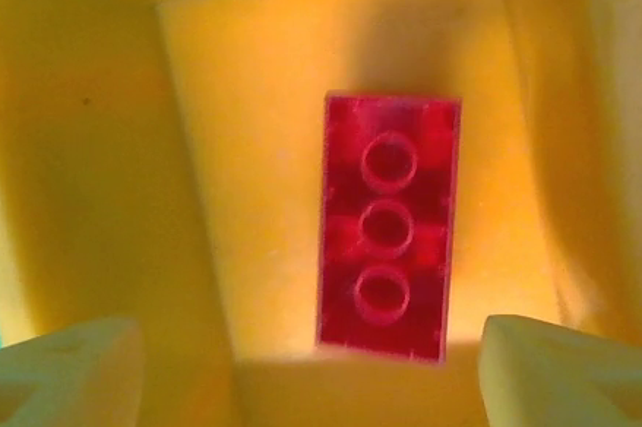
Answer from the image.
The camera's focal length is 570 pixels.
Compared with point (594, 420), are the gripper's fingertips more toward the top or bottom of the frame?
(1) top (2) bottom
1
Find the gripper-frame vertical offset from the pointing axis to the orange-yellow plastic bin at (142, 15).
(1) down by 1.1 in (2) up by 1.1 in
2
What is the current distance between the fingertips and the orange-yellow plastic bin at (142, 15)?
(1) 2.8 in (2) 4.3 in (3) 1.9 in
2
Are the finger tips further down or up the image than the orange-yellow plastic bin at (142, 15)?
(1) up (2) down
2
